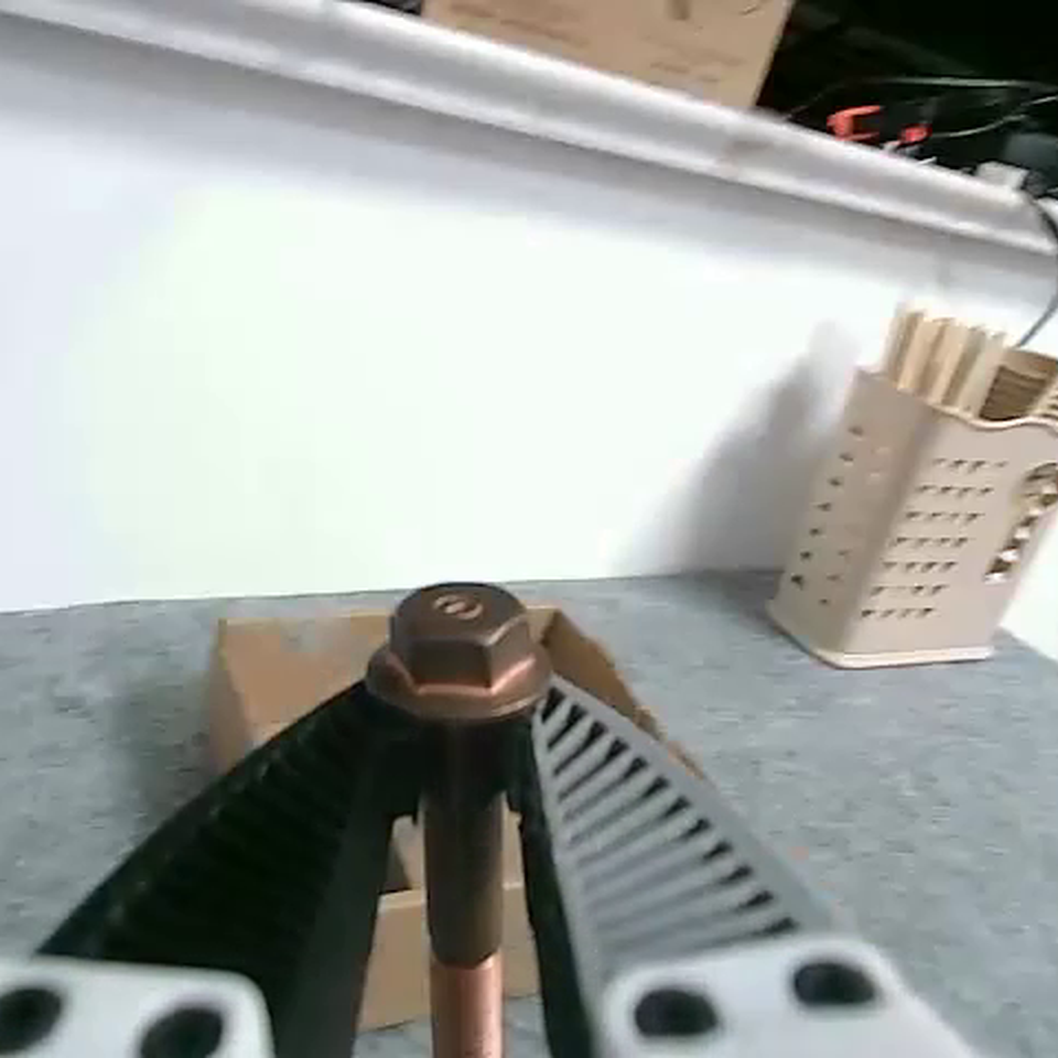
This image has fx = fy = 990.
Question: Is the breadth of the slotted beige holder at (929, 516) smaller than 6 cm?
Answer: no

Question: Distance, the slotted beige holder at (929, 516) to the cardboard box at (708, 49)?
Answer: About 28.5 cm apart.

